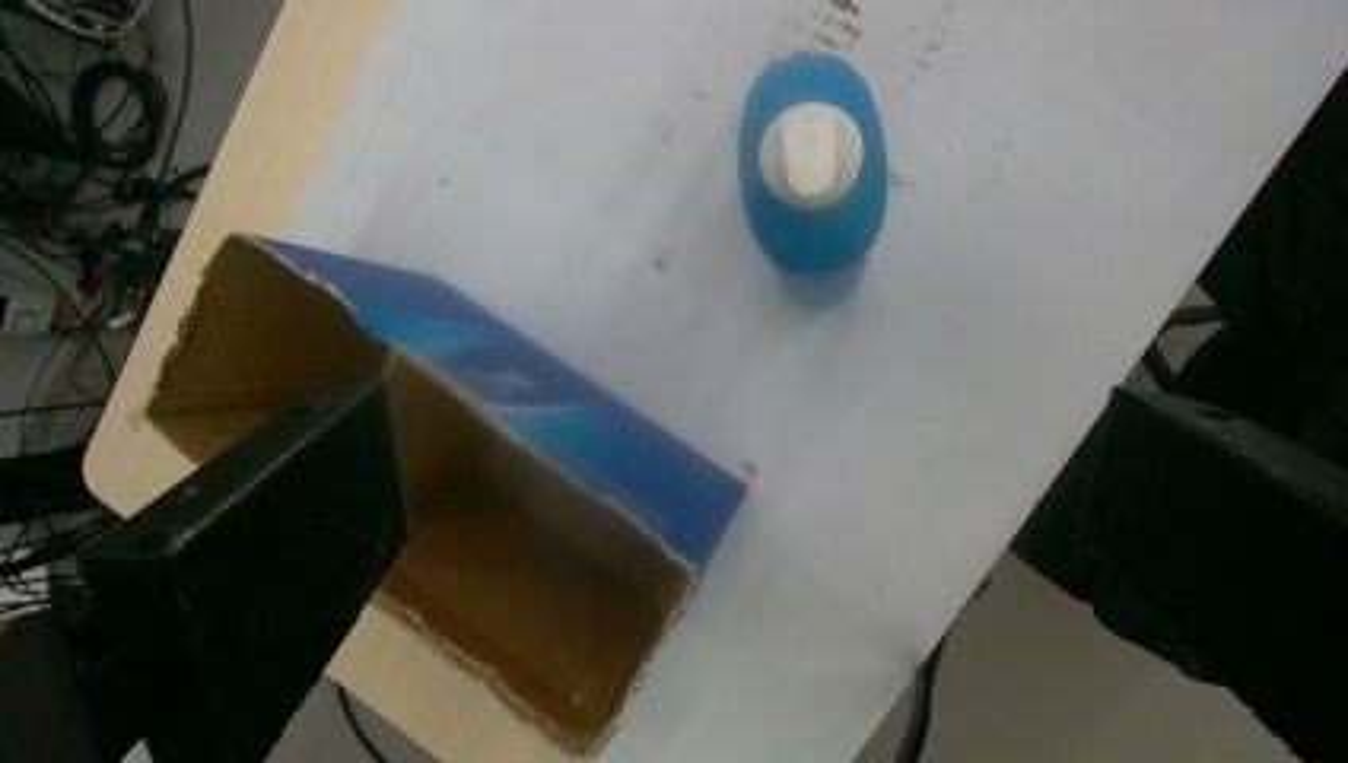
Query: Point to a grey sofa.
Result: not found
Query: is there a bottle here
(yes/no)
Result: yes
